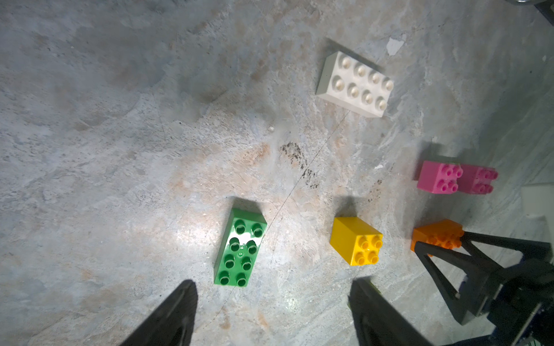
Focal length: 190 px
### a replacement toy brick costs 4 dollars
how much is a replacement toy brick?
a replacement toy brick is 4 dollars.

### Would the spot at (290, 36) be more than 30 cm from the camera in this shot? Reply YES or NO.
NO.

### What's the depth to the dark green brick at (240, 248)? A rough figure will do.
Around 18 cm.

### The spot at (226, 186) and the spot at (415, 74): which is further from the camera?
The spot at (415, 74).

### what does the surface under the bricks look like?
it's a mottled grey with blotchy, stone-like marks.

### Tell which is farther away: the spot at (88, 52) or the spot at (215, 245).
The spot at (215, 245).

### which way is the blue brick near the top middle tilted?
that brick is white, not blue

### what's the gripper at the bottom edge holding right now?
nothing, its two dark fingers are open and empty.

